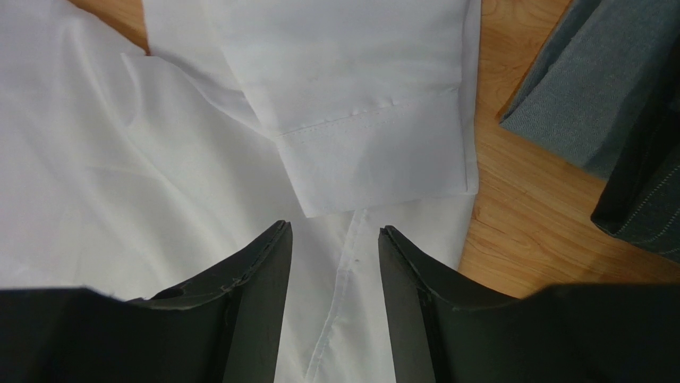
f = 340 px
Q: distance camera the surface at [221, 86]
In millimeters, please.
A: Around 204 millimeters
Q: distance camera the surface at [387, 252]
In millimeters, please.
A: Around 123 millimeters
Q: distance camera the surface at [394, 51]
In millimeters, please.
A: Around 179 millimeters
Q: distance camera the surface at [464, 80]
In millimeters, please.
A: Around 178 millimeters
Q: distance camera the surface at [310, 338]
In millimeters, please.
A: Around 266 millimeters
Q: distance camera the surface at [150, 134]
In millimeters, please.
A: Around 225 millimeters
